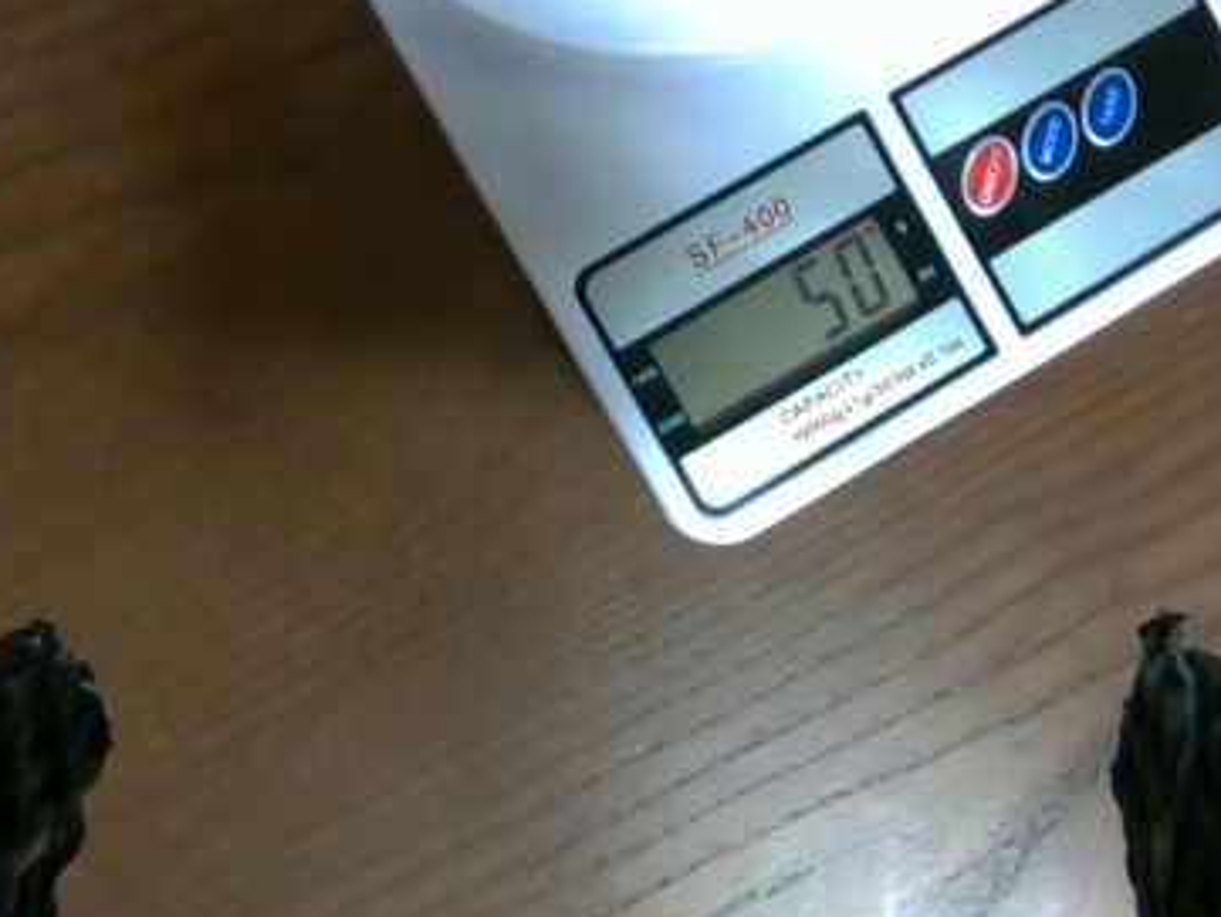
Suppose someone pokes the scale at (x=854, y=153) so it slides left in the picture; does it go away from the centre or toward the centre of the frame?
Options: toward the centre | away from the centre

toward the centre

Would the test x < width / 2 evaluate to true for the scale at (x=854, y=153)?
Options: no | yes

no

